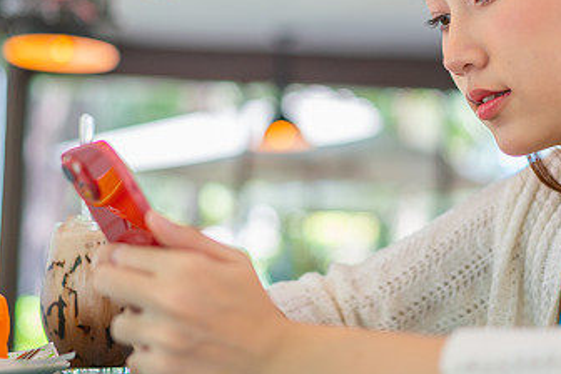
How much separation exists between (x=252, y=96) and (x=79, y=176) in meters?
7.54

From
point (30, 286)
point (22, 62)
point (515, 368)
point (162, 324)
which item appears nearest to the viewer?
point (515, 368)

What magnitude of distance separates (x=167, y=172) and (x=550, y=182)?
282 inches

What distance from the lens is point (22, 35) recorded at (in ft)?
11.6

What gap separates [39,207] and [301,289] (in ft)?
23.5

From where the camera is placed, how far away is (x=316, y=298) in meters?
1.29

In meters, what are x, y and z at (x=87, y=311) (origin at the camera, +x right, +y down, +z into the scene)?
(-0.21, 0.13, 1.21)

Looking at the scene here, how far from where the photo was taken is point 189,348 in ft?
2.68

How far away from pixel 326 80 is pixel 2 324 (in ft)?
23.4

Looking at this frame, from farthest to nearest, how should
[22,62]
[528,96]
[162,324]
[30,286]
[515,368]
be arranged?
[30,286], [22,62], [528,96], [162,324], [515,368]

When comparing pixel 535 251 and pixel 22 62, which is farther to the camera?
pixel 22 62

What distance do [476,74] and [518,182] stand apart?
263 millimetres

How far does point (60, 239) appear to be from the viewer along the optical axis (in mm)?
1223

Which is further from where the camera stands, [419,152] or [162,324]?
[419,152]

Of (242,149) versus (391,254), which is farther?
(242,149)

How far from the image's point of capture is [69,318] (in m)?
1.21

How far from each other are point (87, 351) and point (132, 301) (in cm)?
41

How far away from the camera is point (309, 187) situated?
8.75 m

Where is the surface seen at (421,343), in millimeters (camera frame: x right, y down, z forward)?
(97, 107, 742)

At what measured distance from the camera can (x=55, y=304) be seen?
4.00ft

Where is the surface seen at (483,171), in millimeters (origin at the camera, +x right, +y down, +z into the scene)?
(1644, -127, 8648)

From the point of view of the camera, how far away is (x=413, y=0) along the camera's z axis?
6.65 metres

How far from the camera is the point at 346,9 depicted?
7.06m
